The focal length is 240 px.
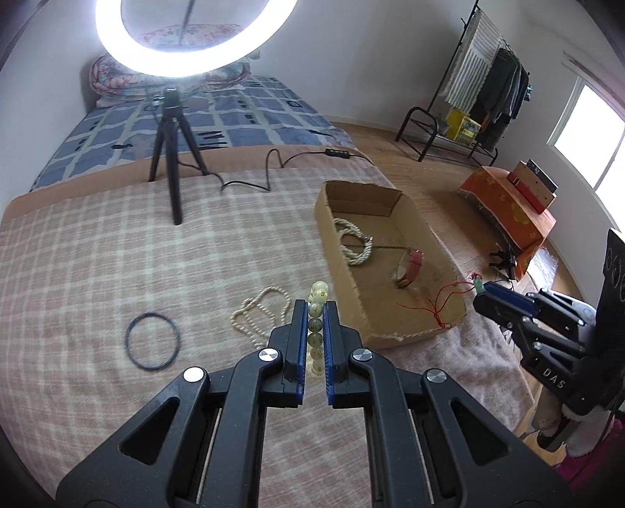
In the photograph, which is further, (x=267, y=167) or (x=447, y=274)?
(x=267, y=167)

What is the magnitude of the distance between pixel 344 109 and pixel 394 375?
6.489ft

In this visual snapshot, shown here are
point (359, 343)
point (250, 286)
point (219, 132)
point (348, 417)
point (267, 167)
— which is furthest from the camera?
point (219, 132)

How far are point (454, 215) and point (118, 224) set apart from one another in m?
1.535

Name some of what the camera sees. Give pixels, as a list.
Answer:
- pale bead bracelet (317,309)

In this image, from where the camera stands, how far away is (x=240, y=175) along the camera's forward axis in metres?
0.432

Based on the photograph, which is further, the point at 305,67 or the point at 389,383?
the point at 305,67

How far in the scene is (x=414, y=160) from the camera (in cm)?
165.8

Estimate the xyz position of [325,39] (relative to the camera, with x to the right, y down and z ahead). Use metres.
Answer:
(0.083, -1.366, 1.155)

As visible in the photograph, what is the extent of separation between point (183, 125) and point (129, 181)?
0.171 metres

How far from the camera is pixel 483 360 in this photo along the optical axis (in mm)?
288

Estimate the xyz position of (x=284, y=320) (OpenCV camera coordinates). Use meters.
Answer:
(-0.034, 0.087, 0.273)

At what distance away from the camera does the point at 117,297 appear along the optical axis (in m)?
0.222

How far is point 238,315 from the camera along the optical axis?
0.264 m

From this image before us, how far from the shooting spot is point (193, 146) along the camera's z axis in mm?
345

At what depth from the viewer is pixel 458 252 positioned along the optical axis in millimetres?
1039

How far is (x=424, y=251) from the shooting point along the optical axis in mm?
372

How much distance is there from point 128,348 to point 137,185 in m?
0.298
